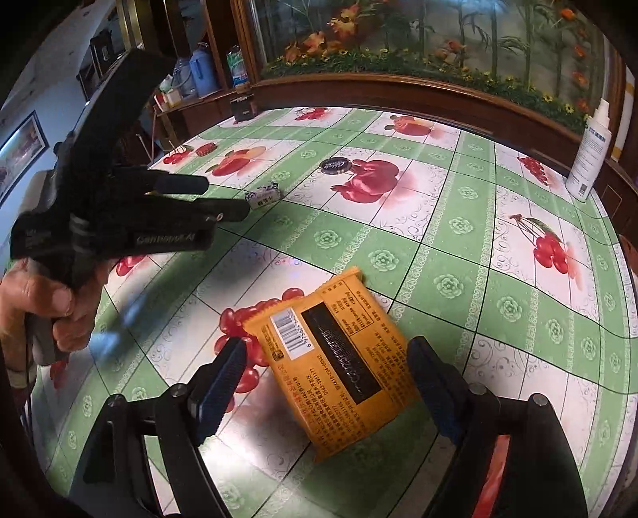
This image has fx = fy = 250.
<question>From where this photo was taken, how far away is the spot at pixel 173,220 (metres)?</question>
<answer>0.103 m</answer>
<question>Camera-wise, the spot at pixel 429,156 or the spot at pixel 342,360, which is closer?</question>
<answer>the spot at pixel 342,360</answer>
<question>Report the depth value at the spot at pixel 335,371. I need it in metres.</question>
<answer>0.118 m</answer>
